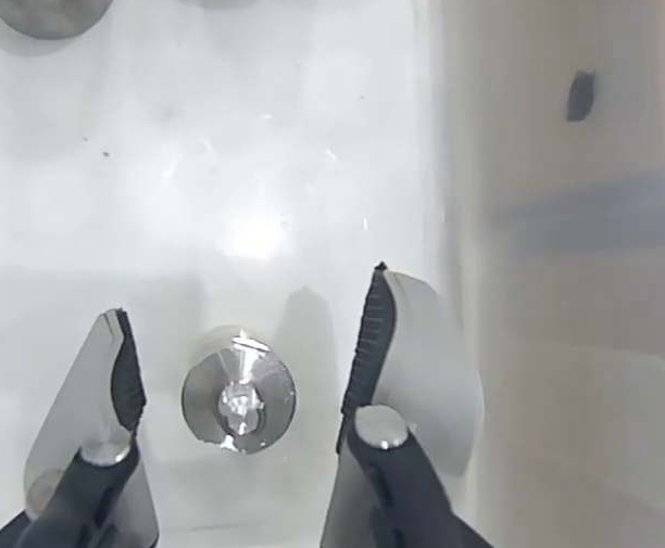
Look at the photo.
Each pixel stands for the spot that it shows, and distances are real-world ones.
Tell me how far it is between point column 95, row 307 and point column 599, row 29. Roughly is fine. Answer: About 140 millimeters
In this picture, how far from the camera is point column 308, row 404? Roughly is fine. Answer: About 159 millimeters
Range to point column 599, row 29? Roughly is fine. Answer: About 112 millimeters
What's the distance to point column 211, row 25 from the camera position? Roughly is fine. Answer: About 153 millimeters
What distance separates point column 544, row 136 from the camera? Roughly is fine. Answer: About 130 millimeters
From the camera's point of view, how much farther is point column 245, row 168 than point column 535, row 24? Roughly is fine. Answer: About 23 millimeters
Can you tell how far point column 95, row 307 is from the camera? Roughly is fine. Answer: About 144 millimeters
